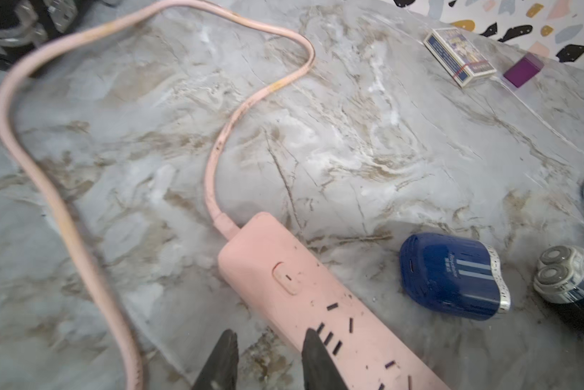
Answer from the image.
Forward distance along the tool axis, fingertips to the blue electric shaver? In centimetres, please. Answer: 6.2 centimetres.
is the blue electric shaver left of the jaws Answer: No.
